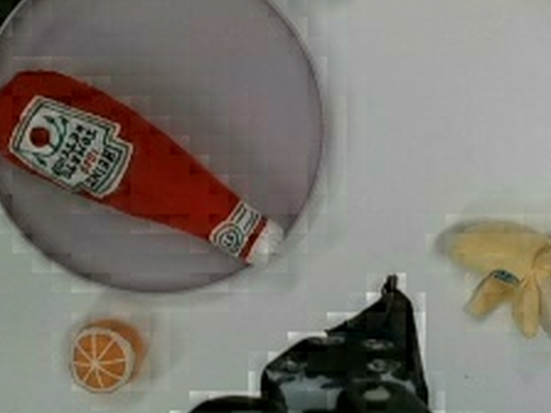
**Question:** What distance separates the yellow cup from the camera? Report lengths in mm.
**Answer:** I don't see a yellow cup.

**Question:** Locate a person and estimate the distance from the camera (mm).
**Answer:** I'd need a view that shows the person, and this one doesn't.

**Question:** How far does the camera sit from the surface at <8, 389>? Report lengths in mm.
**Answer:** About 611 mm

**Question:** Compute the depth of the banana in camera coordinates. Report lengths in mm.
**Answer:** About 553 mm

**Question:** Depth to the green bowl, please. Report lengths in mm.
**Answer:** The camera can't see the green bowl from here.

